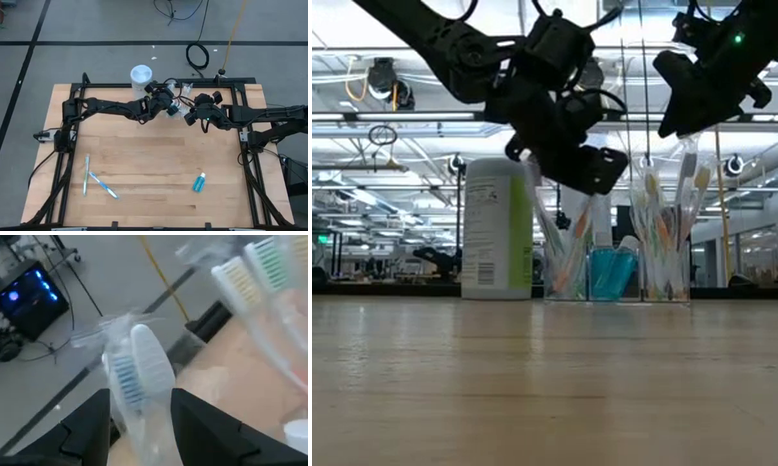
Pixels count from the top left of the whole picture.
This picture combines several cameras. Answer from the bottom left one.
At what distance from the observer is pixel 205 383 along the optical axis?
0.968 feet

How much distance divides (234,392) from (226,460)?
22.0 cm

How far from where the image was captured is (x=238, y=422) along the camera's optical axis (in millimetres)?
80

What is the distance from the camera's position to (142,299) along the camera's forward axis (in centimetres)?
201.5

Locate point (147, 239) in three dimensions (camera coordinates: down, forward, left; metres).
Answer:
(-1.083, 2.679, 0.073)

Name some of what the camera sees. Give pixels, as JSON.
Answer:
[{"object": "clear-wrapped toothbrush", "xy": [138, 374]}]

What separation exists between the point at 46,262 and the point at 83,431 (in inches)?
129.33

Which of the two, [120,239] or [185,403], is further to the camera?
[120,239]

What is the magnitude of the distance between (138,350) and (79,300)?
2.39m

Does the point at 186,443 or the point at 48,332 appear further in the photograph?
the point at 48,332

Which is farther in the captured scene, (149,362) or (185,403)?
(149,362)

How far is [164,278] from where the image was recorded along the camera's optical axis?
2.10 meters

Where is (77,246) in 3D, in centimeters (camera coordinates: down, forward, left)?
(-130.2, 332.9, 95.6)

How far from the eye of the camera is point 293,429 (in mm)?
155

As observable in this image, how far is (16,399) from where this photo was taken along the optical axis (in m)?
1.75

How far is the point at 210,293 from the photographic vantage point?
177.2cm

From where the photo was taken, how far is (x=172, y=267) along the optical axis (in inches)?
84.76

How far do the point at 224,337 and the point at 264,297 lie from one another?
19.7cm
